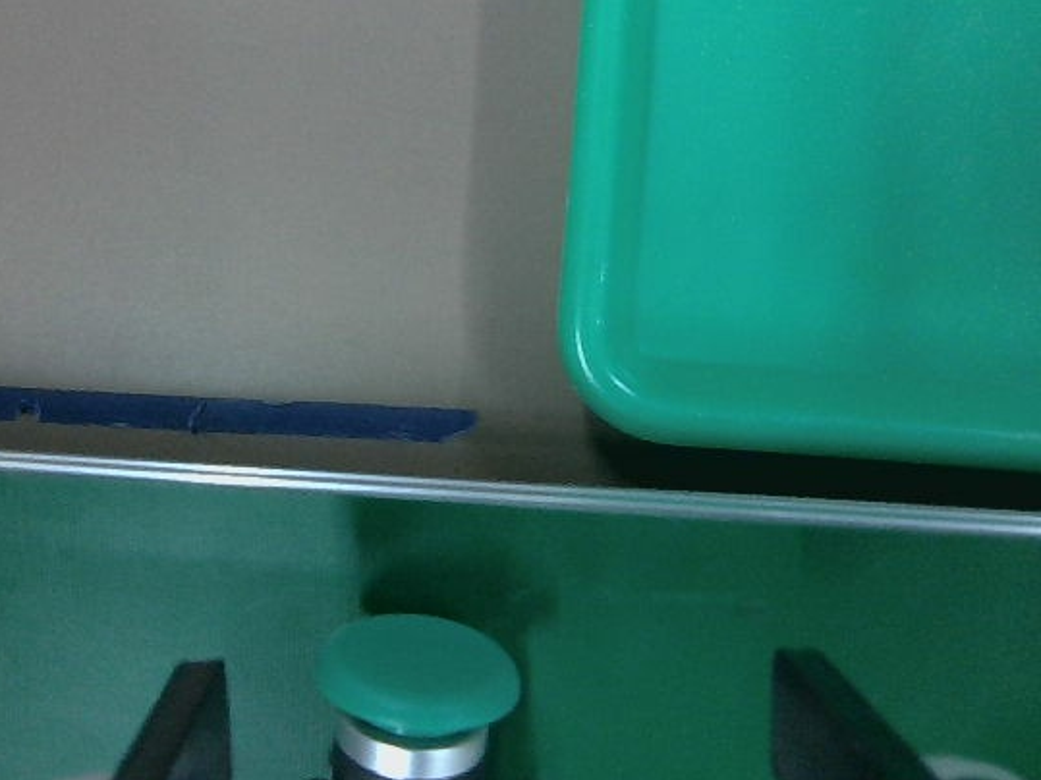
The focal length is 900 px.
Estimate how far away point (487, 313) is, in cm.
25.3
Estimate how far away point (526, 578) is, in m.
0.187
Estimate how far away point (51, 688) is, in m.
0.195
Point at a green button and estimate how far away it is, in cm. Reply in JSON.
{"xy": [408, 674], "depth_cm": 18.4}
